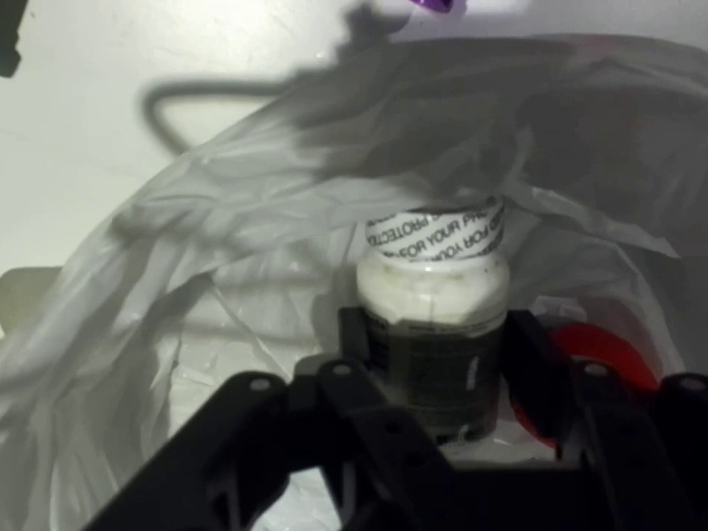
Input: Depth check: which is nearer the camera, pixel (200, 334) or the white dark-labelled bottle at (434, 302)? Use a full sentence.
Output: When pixel (200, 334) and the white dark-labelled bottle at (434, 302) are compared by distance to the camera, the closer is the white dark-labelled bottle at (434, 302).
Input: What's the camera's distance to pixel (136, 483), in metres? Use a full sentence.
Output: From the viewpoint of this photo, pixel (136, 483) is 0.088 m away.
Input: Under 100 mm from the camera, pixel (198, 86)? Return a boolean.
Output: False
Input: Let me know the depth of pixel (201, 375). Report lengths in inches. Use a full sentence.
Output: Looking through the camera, pixel (201, 375) is about 8.1 in away.
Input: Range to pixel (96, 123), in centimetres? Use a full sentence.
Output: From the lens, pixel (96, 123) is about 17.7 cm away.
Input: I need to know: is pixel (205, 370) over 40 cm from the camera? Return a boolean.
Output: False
